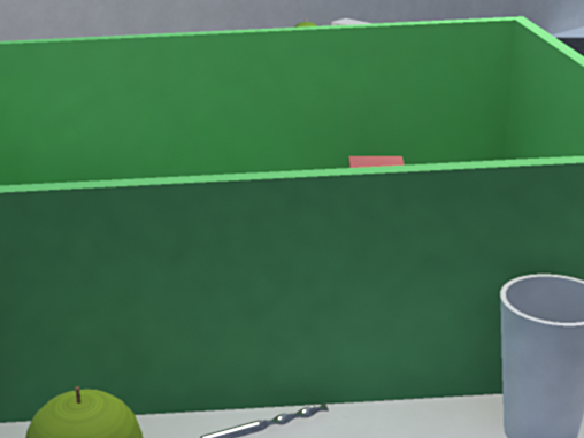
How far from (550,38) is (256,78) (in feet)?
0.92

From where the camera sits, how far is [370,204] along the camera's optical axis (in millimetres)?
624

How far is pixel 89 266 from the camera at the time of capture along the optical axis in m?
0.62

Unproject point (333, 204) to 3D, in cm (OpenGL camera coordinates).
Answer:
(2.6, 0.9, -62.2)

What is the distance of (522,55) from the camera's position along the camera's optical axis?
97.7 cm

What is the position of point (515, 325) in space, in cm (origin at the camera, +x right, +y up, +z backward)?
(13.4, -6.4, -60.2)

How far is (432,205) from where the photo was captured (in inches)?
24.79

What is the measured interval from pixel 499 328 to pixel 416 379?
6.6cm

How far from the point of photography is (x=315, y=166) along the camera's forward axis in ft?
3.38

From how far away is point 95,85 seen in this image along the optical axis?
0.97 metres

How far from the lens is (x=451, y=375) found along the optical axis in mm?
684

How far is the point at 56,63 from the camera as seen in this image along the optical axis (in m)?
0.95
